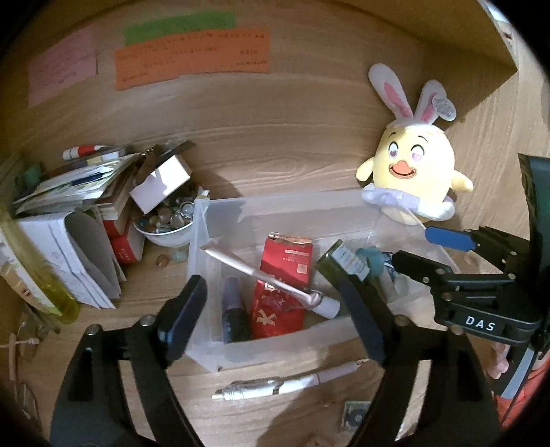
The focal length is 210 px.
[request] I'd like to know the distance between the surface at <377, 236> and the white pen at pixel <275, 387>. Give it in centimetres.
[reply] 25.3 centimetres
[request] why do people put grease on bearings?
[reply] Grease cuts friction and wear between the moving parts and helps keep out dirt and moisture.
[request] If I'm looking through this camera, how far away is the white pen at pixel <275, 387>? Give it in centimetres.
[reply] 13.8 centimetres
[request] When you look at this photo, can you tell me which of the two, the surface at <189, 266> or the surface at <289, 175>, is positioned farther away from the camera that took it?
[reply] the surface at <289, 175>
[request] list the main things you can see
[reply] A clear-white bin with items inside, a plush toy with bunny ears, a bowl, a stack of papers, a bottle, coloured paper notes and black gripper parts.
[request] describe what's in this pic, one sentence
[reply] A gripper camera looks over a cluttered wooden desk with an open bin of assorted items in the middle, papers and a bowl to the left, and a plush toy behind.
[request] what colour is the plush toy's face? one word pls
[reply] Yellow
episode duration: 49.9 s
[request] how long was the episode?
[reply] 49.9 s
